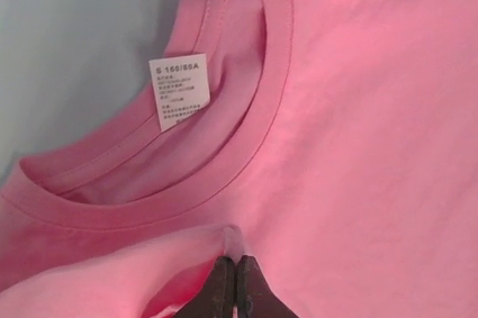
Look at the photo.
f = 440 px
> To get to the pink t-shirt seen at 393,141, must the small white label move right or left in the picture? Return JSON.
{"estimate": "right"}
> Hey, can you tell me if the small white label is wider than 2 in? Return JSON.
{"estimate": false}
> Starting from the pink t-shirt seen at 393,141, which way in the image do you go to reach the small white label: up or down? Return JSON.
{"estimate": "up"}
